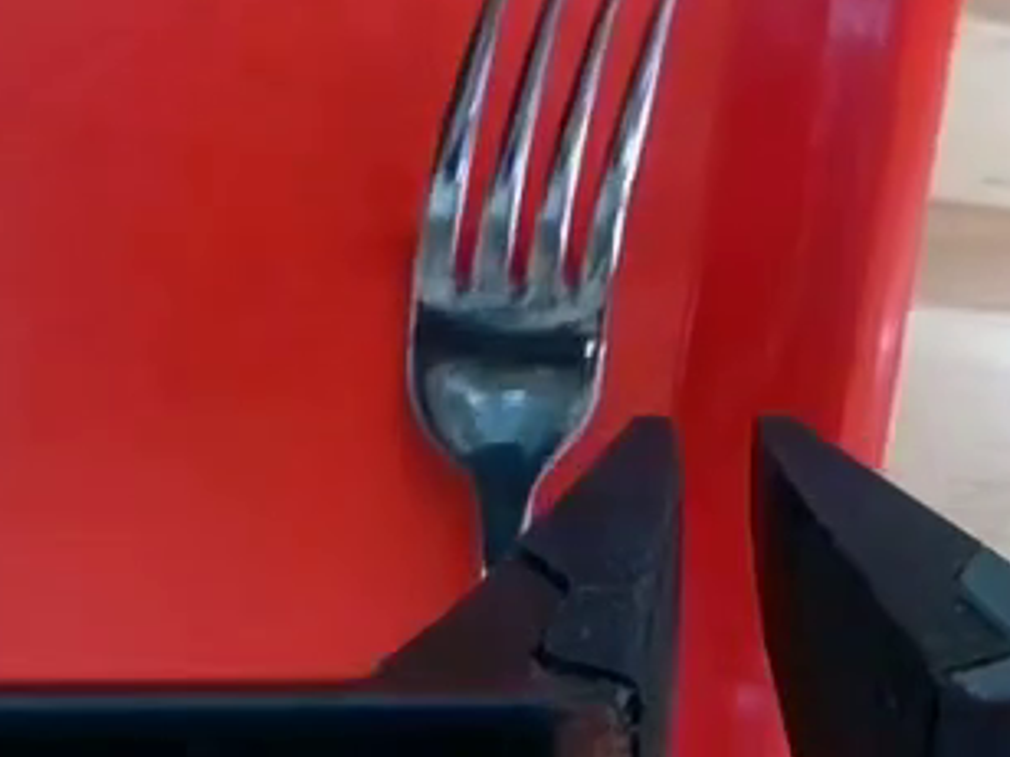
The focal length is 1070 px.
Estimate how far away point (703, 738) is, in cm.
14.1
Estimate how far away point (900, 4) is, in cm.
13.8
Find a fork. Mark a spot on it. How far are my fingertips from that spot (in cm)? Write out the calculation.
Where the fingertips would meet: at (730, 455), depth ≈ 10.9 cm
Fork: at (509, 316), depth ≈ 13.5 cm
Ahead = object depth - fingertip depth = 13.5 - 10.9 = 2.6 cm
Right of the fingertips ≈ -2.5 cm
Down from the fingertips ≈ -1.3 cm
Straight-line distance = √(ahead² + right² + down²) = √(2.6² + (-2.5)² + (-1.3)²) = 3.8 cm
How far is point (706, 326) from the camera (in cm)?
14.5
